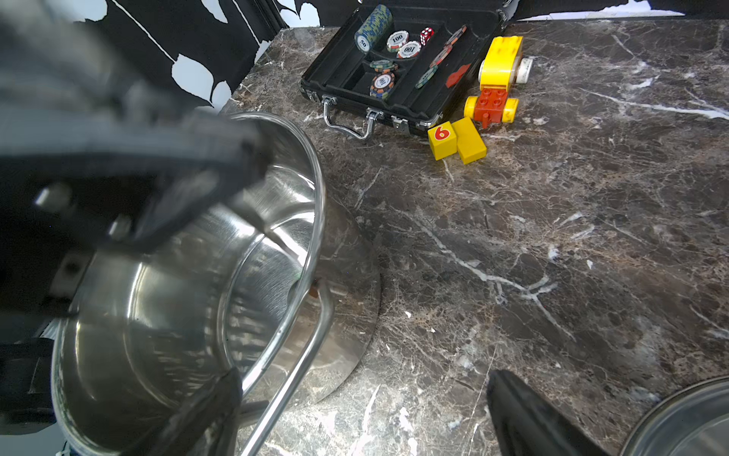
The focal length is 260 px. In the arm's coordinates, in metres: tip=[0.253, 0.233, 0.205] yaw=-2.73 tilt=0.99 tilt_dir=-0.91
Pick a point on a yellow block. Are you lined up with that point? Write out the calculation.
Yellow block: at (441, 138)
Where the gripper would land if lowered straight down: (431, 380)
Offset right in the picture ≈ 0.049 m
Offset up in the picture ≈ 0.257 m
Picture right, in the arm's axes = (cos(yaw), sin(yaw)) = (cos(-2.73), sin(-2.73)) = (-0.916, -0.400)
Picture up, in the arm's axes = (-sin(yaw), cos(yaw)) = (0.400, -0.916)
Move = offset right × picture right + offset up × picture up = 0.049 × (-0.916, -0.400) + 0.257 × (0.400, -0.916) = (0.058, -0.255) m
New position = tip + move = (0.253, 0.233) + (0.058, -0.255) = (0.311, -0.022) m
Length of the move = √(0.058² + (-0.255)²) = 0.262 m
Lined up (within 0.02 m)? 0.262 ≥ 0.02, so no
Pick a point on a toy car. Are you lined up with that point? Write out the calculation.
Toy car: at (498, 79)
Where the gripper would land if lowered straight down: (431, 380)
Offset right in the picture ≈ 0.121 m
Offset up in the picture ≈ 0.294 m
Picture right, in the arm's axes = (cos(yaw), sin(yaw)) = (cos(-2.73), sin(-2.73)) = (-0.916, -0.400)
Picture up, in the arm's axes = (-sin(yaw), cos(yaw)) = (0.400, -0.916)
Move = offset right × picture right + offset up × picture up = 0.121 × (-0.916, -0.400) + 0.294 × (0.400, -0.916) = (0.007, -0.318) m
New position = tip + move = (0.253, 0.233) + (0.007, -0.318) = (0.260, -0.085) m
Length of the move = √(0.007² + (-0.318)²) = 0.318 m
Lined up (within 0.02 m)? 0.318 ≥ 0.02, so no
